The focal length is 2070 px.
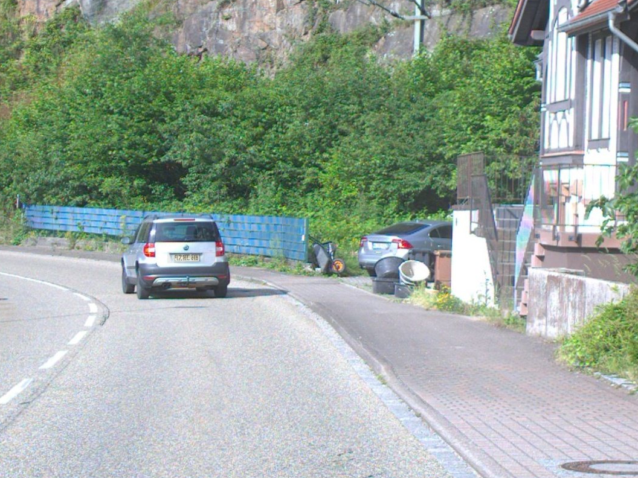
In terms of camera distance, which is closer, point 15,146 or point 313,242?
point 313,242

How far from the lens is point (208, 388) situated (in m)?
20.0

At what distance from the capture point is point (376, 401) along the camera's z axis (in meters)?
19.0

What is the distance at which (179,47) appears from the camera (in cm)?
6923

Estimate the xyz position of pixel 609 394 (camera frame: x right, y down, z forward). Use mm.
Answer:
(2614, 1391, 18677)

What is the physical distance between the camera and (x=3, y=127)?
74.7 meters

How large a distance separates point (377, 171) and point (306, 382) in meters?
39.2

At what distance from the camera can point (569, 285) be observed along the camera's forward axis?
25930 mm

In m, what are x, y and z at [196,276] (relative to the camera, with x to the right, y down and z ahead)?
(-2.33, 0.71, 39.34)

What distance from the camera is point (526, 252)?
1313 inches

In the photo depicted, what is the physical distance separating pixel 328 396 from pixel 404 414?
6.05 ft

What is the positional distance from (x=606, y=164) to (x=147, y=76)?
39.6 meters

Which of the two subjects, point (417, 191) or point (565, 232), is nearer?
point (565, 232)

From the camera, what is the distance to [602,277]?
24301 millimetres

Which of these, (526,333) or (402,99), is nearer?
(526,333)

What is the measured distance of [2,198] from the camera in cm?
7504

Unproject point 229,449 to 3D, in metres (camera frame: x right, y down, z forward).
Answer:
(-0.64, 1.50, 14.73)

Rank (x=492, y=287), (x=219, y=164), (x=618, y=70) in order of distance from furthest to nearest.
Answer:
(x=219, y=164)
(x=492, y=287)
(x=618, y=70)

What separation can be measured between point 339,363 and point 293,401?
465 cm

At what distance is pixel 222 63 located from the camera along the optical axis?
65.9 m

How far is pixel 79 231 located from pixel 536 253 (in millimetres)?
38704

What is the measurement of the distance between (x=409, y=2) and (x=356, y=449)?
6329 centimetres

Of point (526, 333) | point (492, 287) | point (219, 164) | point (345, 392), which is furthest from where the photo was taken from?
point (219, 164)
